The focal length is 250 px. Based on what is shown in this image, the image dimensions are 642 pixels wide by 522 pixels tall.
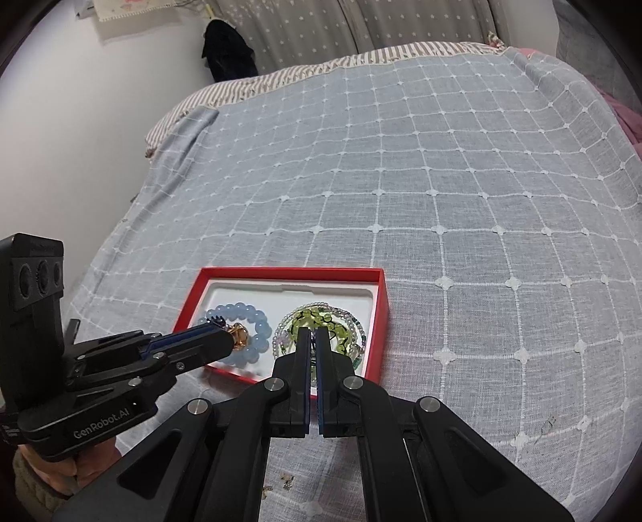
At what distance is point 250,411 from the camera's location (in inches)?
2.53

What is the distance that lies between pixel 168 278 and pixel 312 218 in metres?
0.252

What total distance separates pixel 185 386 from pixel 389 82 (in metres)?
0.742

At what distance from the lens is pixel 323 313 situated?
0.182 m

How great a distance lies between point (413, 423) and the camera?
6.1cm

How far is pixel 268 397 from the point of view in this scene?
7.1 cm

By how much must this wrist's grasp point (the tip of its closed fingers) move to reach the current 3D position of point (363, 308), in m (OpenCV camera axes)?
(0.035, -0.009, 0.047)

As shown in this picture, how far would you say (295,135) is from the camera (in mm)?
554

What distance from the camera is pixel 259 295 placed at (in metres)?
0.217

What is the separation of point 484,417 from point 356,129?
1.796ft

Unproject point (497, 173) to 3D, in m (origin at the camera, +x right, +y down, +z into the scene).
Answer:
(0.272, -0.145, 0.269)

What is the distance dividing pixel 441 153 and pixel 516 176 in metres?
0.135

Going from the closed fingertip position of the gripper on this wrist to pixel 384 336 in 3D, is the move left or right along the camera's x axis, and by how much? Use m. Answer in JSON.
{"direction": "right", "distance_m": 0.054}

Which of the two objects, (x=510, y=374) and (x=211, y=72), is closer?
(x=510, y=374)

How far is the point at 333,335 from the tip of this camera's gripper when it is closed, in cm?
4.4

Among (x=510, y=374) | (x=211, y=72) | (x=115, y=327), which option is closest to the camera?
(x=510, y=374)

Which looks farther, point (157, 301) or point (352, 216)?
point (157, 301)

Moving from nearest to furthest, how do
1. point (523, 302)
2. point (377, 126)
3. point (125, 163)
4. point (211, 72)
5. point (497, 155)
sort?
point (523, 302) → point (497, 155) → point (377, 126) → point (125, 163) → point (211, 72)

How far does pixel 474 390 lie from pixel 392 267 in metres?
0.139

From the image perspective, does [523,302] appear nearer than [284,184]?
Yes

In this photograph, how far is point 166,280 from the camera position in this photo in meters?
0.353

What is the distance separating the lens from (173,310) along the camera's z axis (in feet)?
0.982

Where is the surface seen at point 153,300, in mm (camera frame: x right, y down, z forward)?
(-256, 46, 332)

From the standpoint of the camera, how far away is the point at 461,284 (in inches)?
7.84

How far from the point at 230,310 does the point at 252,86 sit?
885 millimetres

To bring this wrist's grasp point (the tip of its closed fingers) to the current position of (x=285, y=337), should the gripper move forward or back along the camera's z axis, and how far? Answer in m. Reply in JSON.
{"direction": "forward", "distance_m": 0.054}

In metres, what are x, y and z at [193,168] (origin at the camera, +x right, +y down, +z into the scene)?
(-0.387, -0.329, 0.673)
